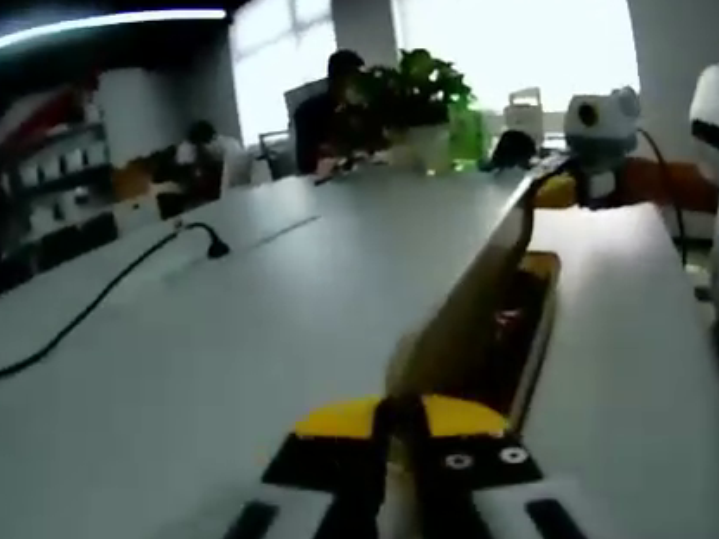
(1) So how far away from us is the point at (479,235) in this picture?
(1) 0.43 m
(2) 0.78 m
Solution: 1
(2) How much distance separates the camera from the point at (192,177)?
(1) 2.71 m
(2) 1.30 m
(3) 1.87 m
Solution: 1
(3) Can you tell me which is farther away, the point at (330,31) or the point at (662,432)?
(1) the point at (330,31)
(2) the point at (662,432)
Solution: 1
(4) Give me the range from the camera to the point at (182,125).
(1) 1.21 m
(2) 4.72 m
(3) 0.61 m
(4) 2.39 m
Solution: 2
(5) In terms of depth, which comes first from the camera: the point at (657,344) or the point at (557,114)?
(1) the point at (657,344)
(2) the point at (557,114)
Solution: 1
